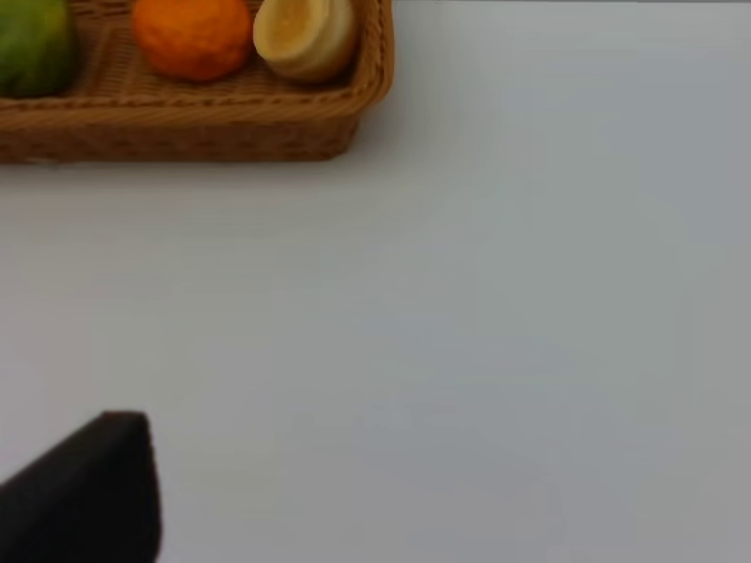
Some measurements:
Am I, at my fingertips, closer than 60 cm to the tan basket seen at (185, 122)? yes
